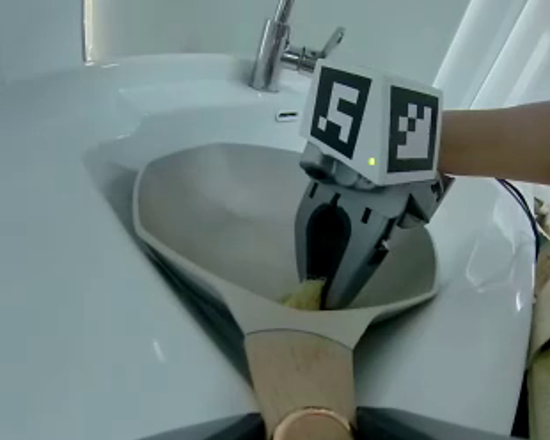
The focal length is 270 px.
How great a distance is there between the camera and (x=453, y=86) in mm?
964

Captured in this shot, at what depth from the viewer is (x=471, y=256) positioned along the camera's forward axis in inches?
8.81

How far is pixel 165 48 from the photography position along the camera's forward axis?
1.549 ft

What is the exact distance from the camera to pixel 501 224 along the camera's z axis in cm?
28.5

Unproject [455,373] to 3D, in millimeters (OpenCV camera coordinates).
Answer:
(97, 80, 109)

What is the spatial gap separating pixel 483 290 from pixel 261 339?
0.184 metres

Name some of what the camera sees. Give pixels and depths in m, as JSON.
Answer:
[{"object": "pan", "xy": [213, 208], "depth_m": 0.332}]

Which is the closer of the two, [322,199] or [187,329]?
[187,329]

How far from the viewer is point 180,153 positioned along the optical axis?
1.023 ft

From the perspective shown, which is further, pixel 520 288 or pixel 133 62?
pixel 133 62

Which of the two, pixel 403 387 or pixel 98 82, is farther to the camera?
pixel 98 82

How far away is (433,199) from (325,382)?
17.2 cm

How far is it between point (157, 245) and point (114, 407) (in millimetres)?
94

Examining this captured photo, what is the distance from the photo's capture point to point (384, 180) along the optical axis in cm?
16.0

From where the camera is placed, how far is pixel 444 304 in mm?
164

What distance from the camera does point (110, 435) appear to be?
0.265 ft

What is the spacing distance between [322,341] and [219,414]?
58 mm

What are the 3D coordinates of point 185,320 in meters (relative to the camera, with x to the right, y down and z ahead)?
(-0.046, 0.049, 0.126)
